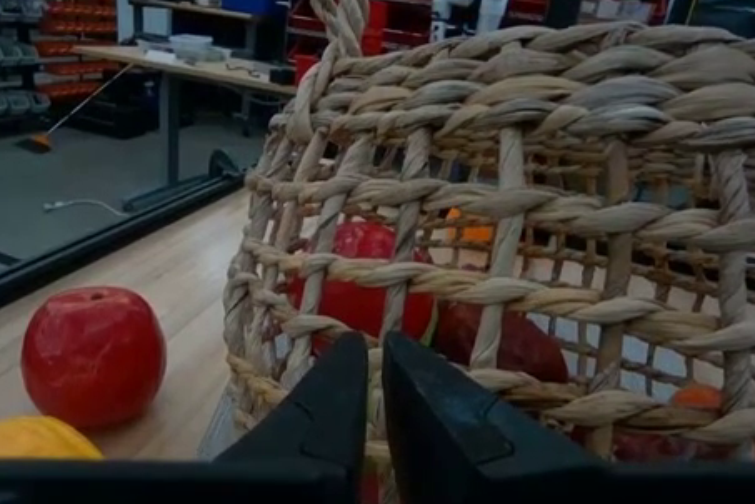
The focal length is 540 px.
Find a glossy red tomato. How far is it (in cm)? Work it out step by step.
Location: (92, 351)
Edge pixels: (22, 357), (165, 357)
Size in the image = 165 - 22 = 143 px
True size ≈ 7.8 cm
Distance = focal length × true size / size in the image = 540 × 7.8 / 143 = 29.5 cm
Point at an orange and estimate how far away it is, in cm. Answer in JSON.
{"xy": [25, 436], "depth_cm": 20.9}
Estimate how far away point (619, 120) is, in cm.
14.3
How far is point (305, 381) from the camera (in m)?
0.08
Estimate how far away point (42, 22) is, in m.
3.48
